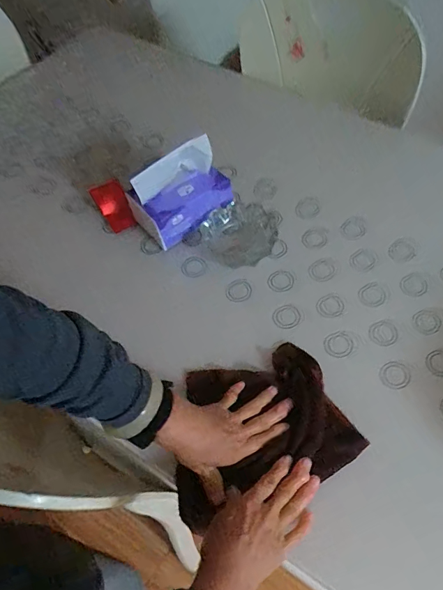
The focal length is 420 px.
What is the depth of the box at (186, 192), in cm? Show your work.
Edges: (138, 225), (218, 170)
Real span ≈ 17.0 cm
Span in the image = sqrt((218 - 138)^2 + (225 - 170)^2) = 97 px
Distance from the camera = focal length * real span / span in the image = 420 * 17.0 / 97 = 73.6 cm
